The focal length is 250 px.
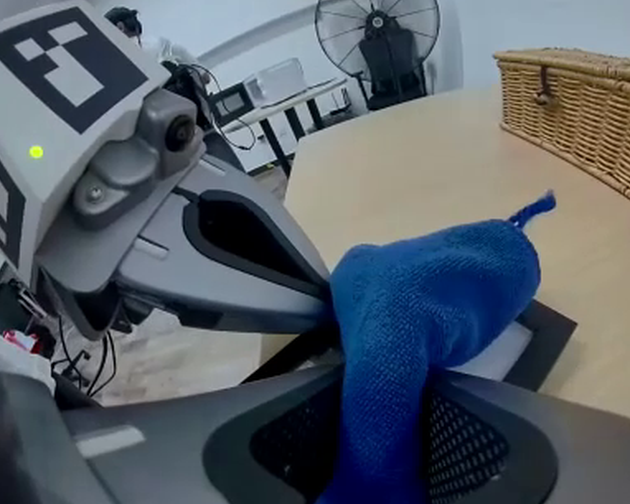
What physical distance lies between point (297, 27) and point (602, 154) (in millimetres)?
2922

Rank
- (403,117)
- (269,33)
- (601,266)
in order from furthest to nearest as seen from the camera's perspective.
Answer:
(269,33) → (403,117) → (601,266)

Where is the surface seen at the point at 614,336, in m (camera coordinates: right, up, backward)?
(0.145, -0.046, -0.063)

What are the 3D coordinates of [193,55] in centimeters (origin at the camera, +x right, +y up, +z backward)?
(-138.3, 198.9, -220.5)

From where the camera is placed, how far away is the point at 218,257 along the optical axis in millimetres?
112

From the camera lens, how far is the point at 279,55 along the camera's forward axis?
2.231 m

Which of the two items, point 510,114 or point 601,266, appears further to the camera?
point 510,114

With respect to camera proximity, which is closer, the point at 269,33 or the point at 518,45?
the point at 518,45

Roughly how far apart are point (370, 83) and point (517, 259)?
2573 mm

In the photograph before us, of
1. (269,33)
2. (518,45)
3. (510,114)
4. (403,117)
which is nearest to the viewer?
(510,114)

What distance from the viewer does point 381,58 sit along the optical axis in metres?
1.620

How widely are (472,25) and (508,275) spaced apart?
179.3 centimetres

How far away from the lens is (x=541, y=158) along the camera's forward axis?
17.6 cm

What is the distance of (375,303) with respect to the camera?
8.4 centimetres

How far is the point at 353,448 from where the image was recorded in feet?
0.230

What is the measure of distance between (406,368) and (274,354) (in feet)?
0.376

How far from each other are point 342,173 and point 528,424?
0.324m

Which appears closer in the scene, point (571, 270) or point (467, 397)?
point (467, 397)

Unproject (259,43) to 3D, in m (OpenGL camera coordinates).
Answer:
(-0.682, 2.073, -2.156)

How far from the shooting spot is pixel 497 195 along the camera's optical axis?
172 mm

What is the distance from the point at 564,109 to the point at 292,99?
5.220 feet

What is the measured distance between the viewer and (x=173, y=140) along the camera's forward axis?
10.8 cm

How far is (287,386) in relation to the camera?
0.265ft
